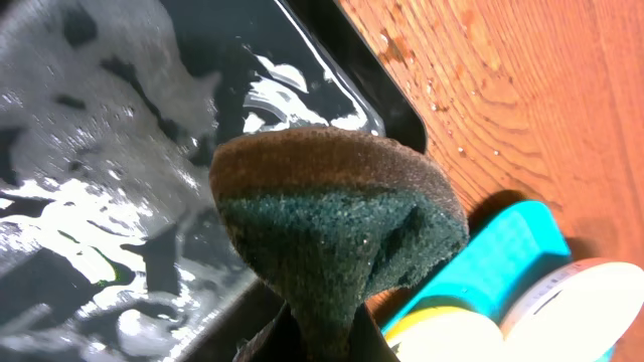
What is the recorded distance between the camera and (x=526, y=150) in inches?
10.80

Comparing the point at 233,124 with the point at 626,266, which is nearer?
the point at 233,124

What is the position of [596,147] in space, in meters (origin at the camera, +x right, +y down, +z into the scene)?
(0.259, -0.033, 0.306)

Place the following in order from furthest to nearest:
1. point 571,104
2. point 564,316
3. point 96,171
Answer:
point 564,316 → point 571,104 → point 96,171

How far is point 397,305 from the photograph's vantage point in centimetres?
27.6

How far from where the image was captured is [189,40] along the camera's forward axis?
0.155 meters

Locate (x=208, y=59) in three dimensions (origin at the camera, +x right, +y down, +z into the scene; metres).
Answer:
(-0.057, -0.061, 0.161)

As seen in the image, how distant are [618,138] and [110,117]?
42.0 centimetres

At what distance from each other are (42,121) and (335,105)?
0.143 m

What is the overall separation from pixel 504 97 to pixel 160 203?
0.812ft

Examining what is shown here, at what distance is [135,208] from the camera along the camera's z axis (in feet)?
0.573

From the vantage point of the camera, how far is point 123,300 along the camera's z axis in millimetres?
190

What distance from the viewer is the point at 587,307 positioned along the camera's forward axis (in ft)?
1.174

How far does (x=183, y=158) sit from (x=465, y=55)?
19.1 cm

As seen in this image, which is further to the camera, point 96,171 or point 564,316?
point 564,316

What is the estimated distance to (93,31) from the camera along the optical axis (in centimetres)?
14.1

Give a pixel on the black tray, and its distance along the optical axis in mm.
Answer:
[102,151], 160 mm

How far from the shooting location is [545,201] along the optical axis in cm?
30.8
